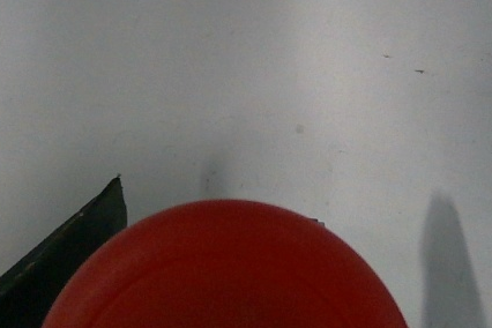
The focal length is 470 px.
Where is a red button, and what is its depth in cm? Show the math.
Position in the image: (211, 285)
Edges: (67, 285), (384, 285)
Size in the image = 384 - 67 = 317 px
Real size ~ 4.3 cm
Depth = focal length * real size / size in the image = 470 * 4.3 / 317 = 6.4 cm
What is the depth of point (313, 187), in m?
0.119
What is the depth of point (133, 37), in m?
0.133
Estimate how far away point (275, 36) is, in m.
0.135
